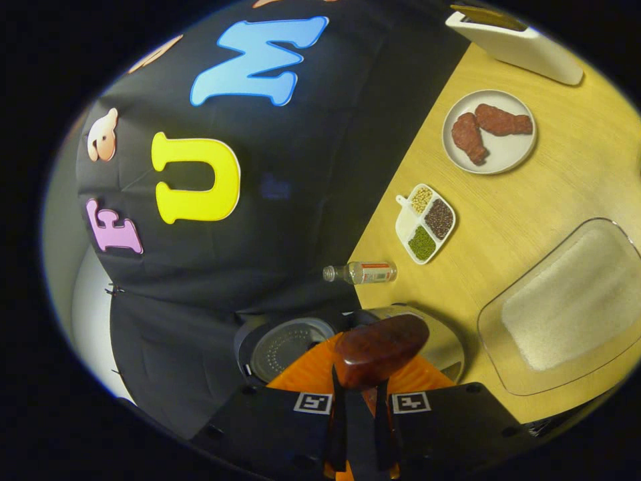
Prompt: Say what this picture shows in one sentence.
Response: A wrist-camera view of a gripper holding a dark reddish-brown item beside a wooden table with food-like items, with colorful letters on a black cloth backdrop.

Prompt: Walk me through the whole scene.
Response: A gripper with orange fingers and black-and-white markers is holding a dark reddish-brown object over a wooden table. On the table are a plate with two reddish-brown pieces that look like drumsticks, a white divided dish with small grains, a clear bottle and a clear tray. Behind it hangs black fabric with colorful letters on it.

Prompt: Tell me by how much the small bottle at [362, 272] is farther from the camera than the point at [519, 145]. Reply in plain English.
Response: Close to 13 in.

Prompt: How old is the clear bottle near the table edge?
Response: Can't tell the bottle's age from a photo.

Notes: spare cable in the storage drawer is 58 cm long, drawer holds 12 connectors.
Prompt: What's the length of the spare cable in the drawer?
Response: The spare cable is 58 cm long, per the notes.

